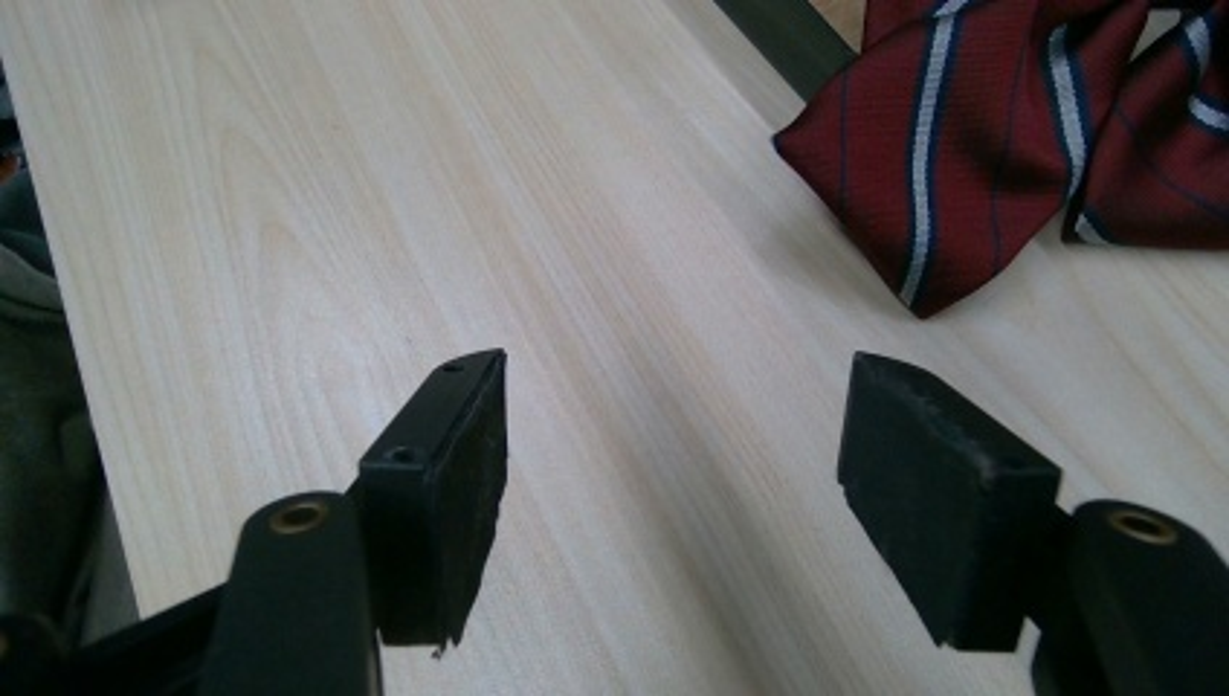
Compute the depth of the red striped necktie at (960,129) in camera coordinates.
~0.147 m.
